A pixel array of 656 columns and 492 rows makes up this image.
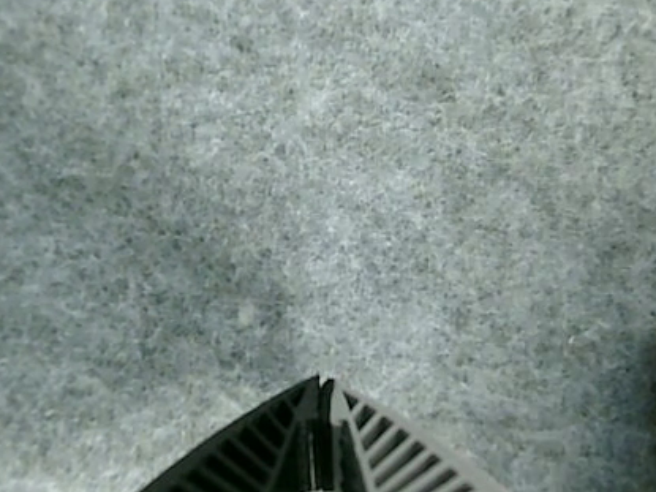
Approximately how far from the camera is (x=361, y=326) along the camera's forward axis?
0.424ft

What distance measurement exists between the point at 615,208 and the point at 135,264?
88mm

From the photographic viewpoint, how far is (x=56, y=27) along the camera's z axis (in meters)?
0.124

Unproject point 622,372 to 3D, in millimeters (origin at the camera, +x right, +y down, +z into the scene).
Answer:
(56, 24, 134)

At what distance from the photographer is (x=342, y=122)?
5.06 inches

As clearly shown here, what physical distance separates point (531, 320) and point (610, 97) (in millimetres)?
43

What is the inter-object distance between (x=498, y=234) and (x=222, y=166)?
5.1cm

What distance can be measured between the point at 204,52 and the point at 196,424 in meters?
0.065

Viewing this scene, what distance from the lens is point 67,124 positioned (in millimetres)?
125

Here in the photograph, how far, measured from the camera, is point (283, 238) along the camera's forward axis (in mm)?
128

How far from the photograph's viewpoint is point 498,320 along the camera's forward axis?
5.16 inches

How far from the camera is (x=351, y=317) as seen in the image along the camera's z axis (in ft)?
0.423

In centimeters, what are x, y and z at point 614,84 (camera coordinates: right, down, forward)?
(5.2, -2.9, 13.2)

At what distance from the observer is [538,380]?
132 millimetres

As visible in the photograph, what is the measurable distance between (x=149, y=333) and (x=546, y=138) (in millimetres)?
80

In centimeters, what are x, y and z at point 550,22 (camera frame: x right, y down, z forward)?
(4.0, -4.0, 13.1)

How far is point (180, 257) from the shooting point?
0.417ft

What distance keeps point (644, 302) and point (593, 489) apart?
0.121 feet
